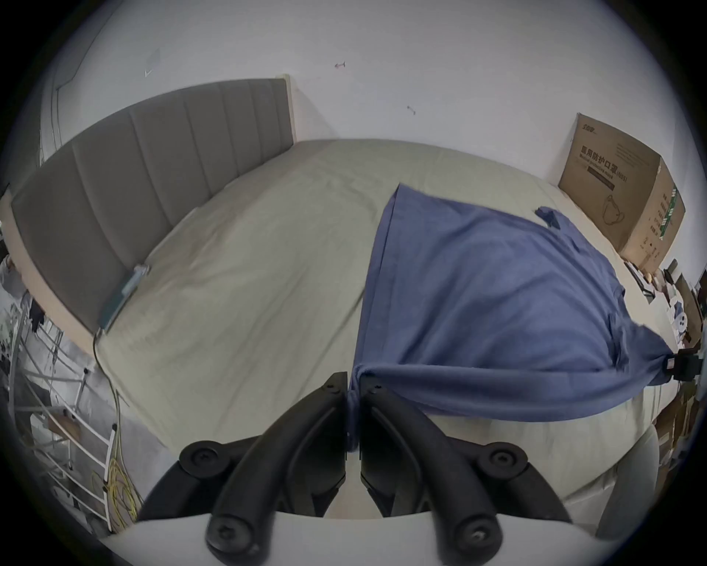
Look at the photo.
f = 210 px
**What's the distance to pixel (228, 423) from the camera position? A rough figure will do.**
Roughly 14 centimeters.

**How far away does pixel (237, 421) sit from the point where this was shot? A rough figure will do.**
Roughly 15 centimeters.

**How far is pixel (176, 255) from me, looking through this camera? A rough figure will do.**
Roughly 31 centimeters.

